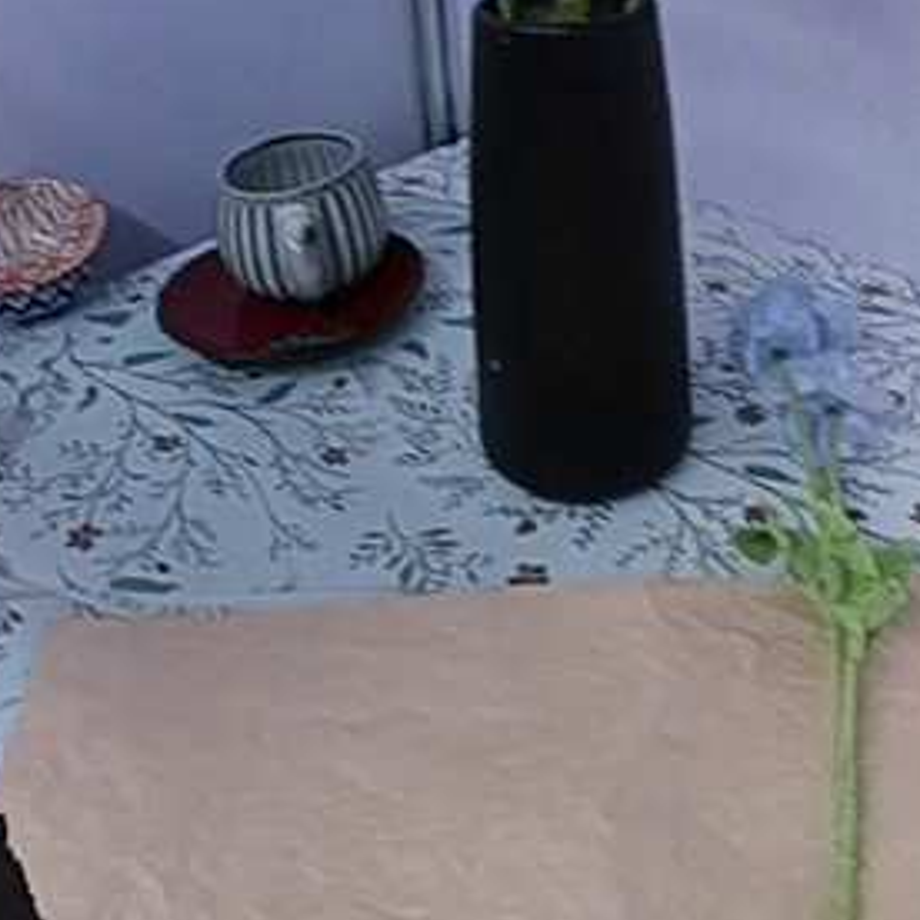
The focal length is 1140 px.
I'm curious how wide the vase near (x=581, y=245) is. [m] Round it. Number only. -> 0.08
Order the striped cup near (x=308, y=215) and the vase near (x=581, y=245) by distance to the camera: which is closest? -> vase
Find the depth of the small patterned bowl near (x=25, y=238). [m] Round it. Number only. -> 0.71
